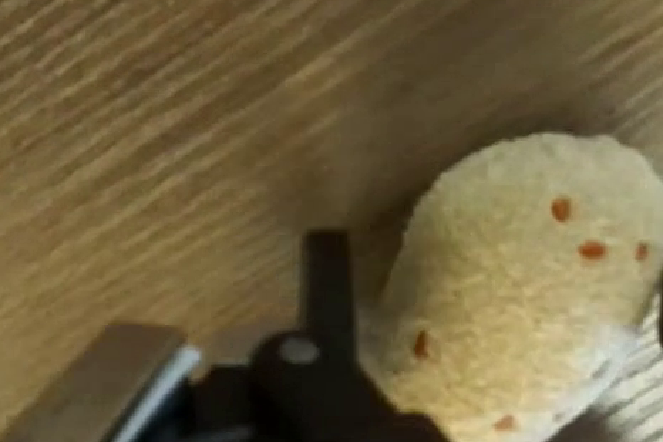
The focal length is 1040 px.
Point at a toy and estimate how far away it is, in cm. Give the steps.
Location: (521, 289)
Edges: (402, 248), (639, 334)
Apparent size = √((639 − 402)² + (334 − 248)²) = 252 px
True size ≈ 3.7 cm
Distance = focal length × true size / apparent size = 1040 × 3.7 / 252 = 15.3 cm
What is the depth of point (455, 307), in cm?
15.1
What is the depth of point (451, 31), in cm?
16.6
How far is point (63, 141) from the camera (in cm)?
16.8
